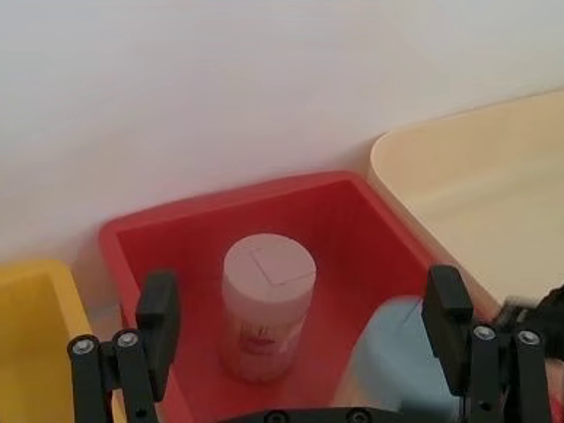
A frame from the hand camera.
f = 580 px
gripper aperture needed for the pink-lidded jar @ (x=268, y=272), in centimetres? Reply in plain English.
The pink-lidded jar @ (x=268, y=272) measures 4.3 centimetres across.
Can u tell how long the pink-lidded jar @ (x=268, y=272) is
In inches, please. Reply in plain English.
Judging from the image, the pink-lidded jar @ (x=268, y=272) is about 3.4 inches long.
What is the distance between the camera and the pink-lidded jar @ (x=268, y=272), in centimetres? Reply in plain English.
The distance from the camera to the pink-lidded jar @ (x=268, y=272) is 30.7 centimetres.
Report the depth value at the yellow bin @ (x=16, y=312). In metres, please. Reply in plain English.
The distance from the camera to the yellow bin @ (x=16, y=312) is 0.311 metres.
